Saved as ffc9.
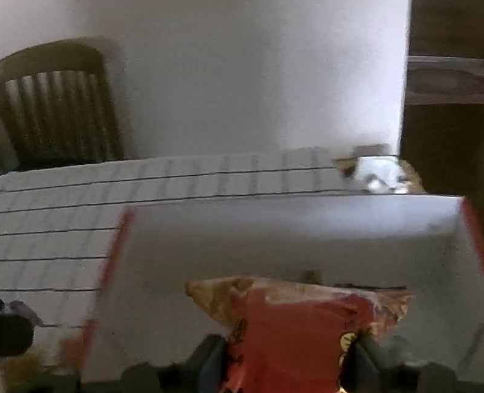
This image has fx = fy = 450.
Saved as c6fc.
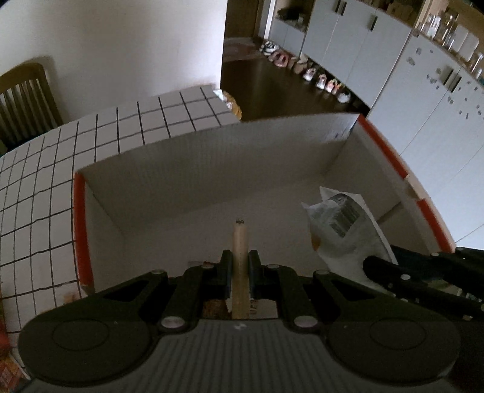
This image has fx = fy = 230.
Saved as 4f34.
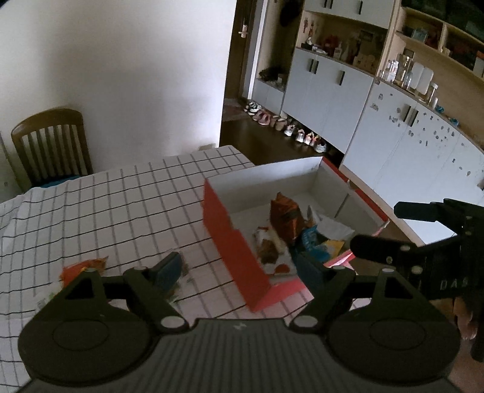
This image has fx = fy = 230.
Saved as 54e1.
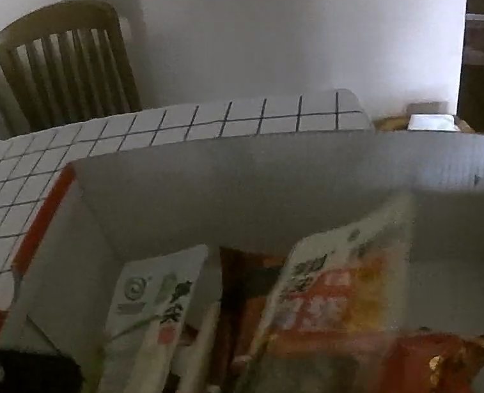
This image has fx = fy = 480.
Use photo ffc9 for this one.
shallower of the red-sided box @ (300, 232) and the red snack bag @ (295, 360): The red snack bag
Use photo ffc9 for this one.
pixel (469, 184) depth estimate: 170.3 centimeters
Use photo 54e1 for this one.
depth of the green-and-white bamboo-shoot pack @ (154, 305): 29.2 centimeters
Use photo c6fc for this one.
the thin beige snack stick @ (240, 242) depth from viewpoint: 14.7 centimeters
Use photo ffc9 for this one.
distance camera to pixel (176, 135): 133.1 centimeters
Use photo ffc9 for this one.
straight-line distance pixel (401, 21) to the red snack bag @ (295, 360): 115.9 centimeters
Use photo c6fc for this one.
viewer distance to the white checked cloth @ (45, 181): 24.2 centimeters
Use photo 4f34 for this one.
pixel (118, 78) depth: 84.3 centimeters
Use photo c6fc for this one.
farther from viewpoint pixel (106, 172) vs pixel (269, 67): Pixel (269, 67)
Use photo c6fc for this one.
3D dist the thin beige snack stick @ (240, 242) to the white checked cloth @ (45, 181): 30.7 centimeters
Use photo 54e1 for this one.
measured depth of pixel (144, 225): 32.6 centimeters
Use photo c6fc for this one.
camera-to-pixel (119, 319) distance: 5.5 centimeters
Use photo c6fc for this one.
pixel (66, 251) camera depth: 20.3 centimeters
